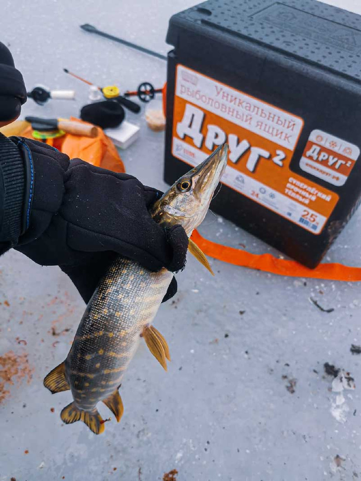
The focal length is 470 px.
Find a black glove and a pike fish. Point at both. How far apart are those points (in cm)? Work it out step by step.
Black glove: pixel (91, 219), depth ~ 48.8 cm
Pike fish: pixel (130, 307), depth ~ 50.8 cm
Offset in the image plane ~ 10.2 cm
Depth offset = 50.8 - 48.8 = 2.0 cm
Total distance = sqrt(offset in the image plane**2 + depth offset**2) = sqrt(10.2**2 + 2.0**2) = 10.4 cm
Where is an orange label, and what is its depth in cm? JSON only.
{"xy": [248, 147], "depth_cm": 66.5}
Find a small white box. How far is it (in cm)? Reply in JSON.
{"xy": [123, 134], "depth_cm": 86.2}
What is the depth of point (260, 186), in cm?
69.9
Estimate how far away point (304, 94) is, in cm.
57.8
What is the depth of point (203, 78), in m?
0.65
